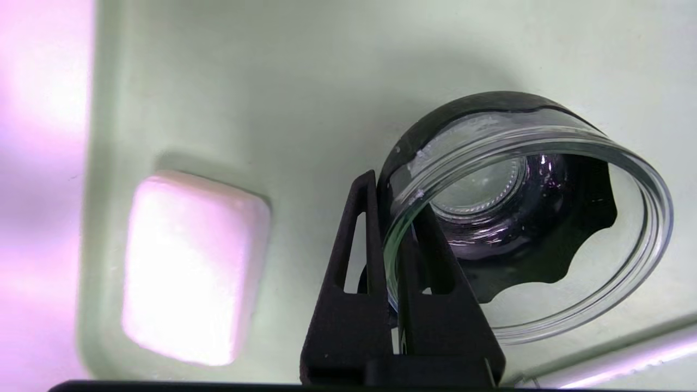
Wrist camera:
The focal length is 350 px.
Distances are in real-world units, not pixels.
How much is the distance from the point at column 113, row 330 to the point at column 70, row 132?
Answer: 4.6 in.
What's the 3D distance the point at column 48, row 261 to the point at column 313, row 199?
Answer: 6.7 in.
Work out how far the point at column 70, row 132 is from the camera's viewpoint.
Answer: 7.5 in.
So is the point at column 6, row 228 further from the camera than 5 in, would you say?
Answer: Yep.
Which one is deeper in the image, the point at column 350, row 157 or the point at column 48, row 261?
Answer: The point at column 48, row 261.
